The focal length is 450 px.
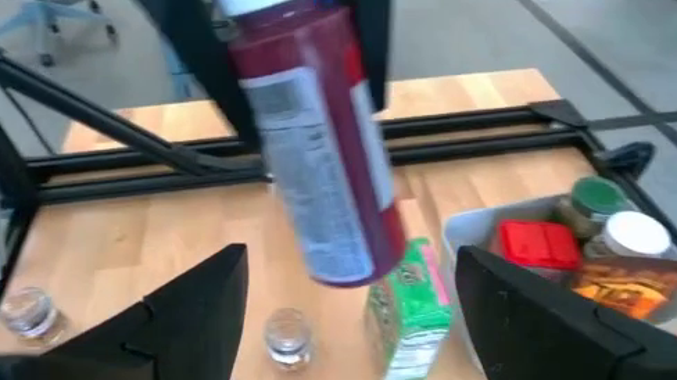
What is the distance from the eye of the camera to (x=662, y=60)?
238.0 cm

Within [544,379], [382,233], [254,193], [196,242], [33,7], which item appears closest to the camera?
[544,379]

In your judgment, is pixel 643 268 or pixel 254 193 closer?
pixel 643 268

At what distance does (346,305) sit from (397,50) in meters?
2.174

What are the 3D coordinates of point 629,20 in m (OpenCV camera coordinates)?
(1.678, -0.984, 2.674)

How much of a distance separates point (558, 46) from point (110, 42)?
2460mm

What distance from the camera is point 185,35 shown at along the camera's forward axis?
10.2cm

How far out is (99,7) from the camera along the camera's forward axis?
8.913 feet

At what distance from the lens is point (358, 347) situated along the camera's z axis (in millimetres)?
430

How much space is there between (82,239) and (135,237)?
6.3 centimetres

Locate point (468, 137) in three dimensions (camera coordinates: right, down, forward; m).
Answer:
(0.176, -0.071, 0.625)

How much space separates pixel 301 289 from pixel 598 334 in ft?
1.385

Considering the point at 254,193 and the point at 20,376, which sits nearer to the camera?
the point at 20,376

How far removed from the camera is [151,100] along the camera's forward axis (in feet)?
6.816

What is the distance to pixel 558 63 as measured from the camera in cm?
235.2

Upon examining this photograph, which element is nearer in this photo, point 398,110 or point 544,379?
point 544,379

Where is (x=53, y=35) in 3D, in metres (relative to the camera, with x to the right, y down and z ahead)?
(-1.651, -0.896, 2.500)

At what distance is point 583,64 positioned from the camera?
7.687 feet

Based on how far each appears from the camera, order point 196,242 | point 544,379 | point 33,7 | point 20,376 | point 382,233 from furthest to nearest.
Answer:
point 33,7 → point 196,242 → point 382,233 → point 544,379 → point 20,376

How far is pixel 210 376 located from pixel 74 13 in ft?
9.982

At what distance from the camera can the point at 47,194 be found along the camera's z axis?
1.775 feet

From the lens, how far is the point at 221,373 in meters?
0.086
